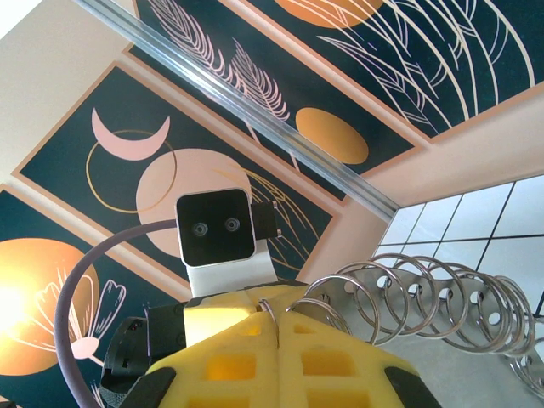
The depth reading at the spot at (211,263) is 7.5 in.
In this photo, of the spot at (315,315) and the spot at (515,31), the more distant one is the spot at (515,31).
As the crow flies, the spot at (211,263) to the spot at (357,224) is 26.5 in.
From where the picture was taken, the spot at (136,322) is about 9.6 in away.
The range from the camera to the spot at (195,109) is 30.5 in.
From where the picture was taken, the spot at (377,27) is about 16.9 in away.
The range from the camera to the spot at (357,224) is 32.2 in.
